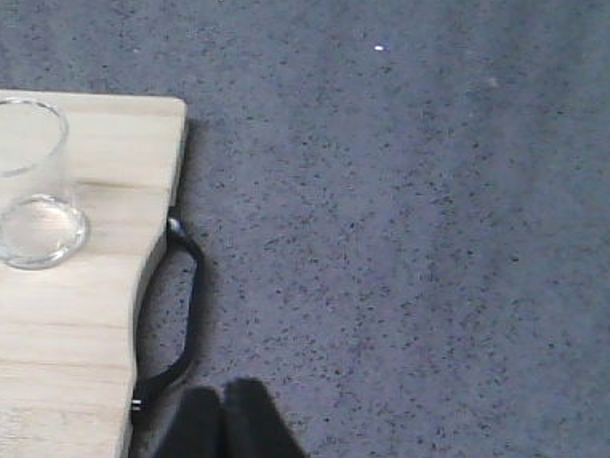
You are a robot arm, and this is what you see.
Weighing the spot at pixel 557,88 against the spot at pixel 425,369 for camera distance, the nearer is the spot at pixel 425,369.
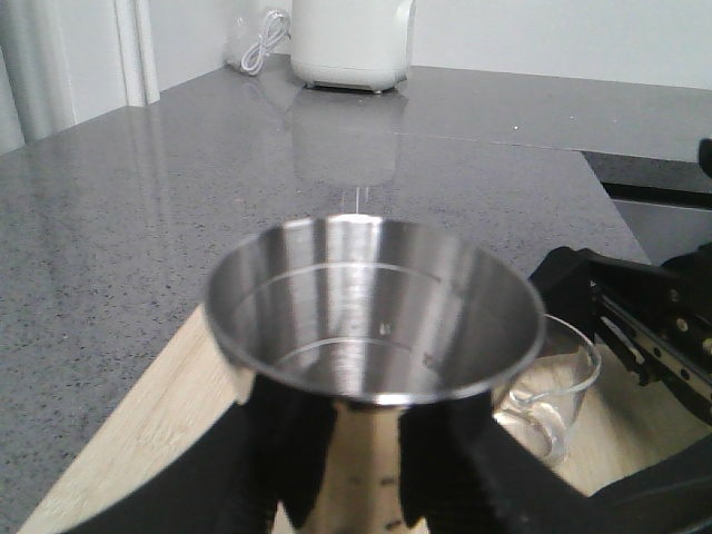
Weighing the spot at pixel 104,23 against the spot at pixel 178,97 for camera distance, the nearer is the spot at pixel 104,23.
